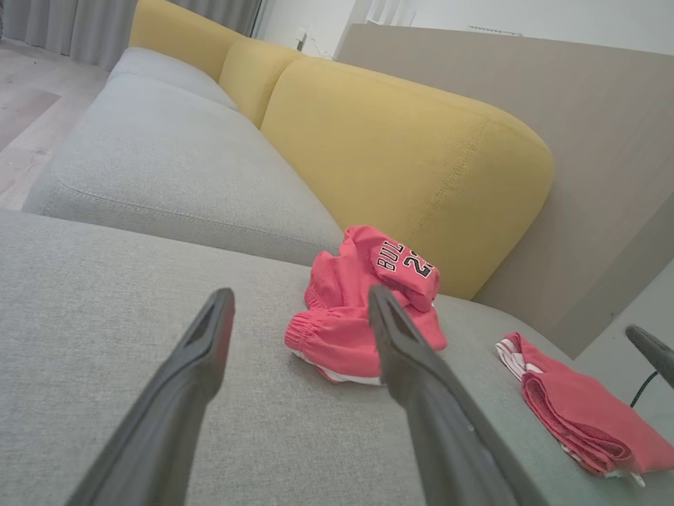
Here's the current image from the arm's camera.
Operator: What distance separates the point at [632, 95] from the yellow backrest at pixel [403, 155]?
Robot: Approx. 45.0 cm
Operator: Compute the norm of the vector from the point at [40, 121] to the point at [586, 412].
Robot: Approx. 196.9 cm
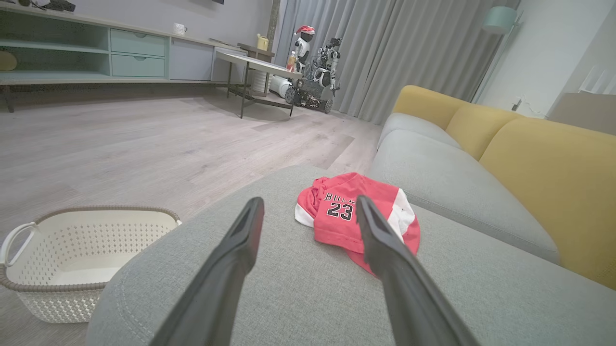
Operator: What distance separates the basket at pixel [87, 250] from the garment at pixel [337, 211]?
Robot: Approx. 68.6 cm
Operator: Compute the norm of the vector from the point at [481, 167] to the point at [497, 292].
Robot: Approx. 108.8 cm
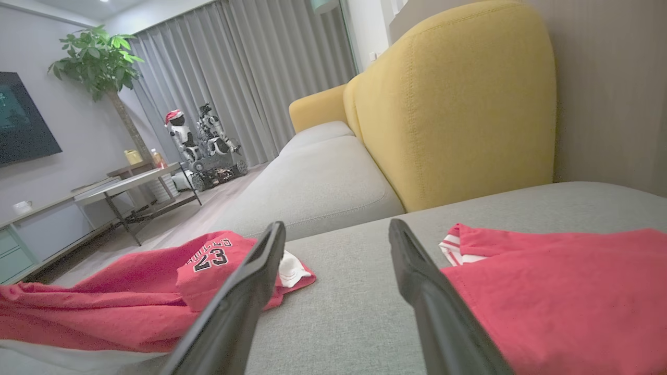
Operator: What distance separates the point at [329, 78] from the low table at pixel [131, 183]?
Robot: Approx. 260.9 cm
Operator: Compute the norm of the vector from the point at [416, 274] to the point at [543, 351].
Robot: Approx. 14.1 cm
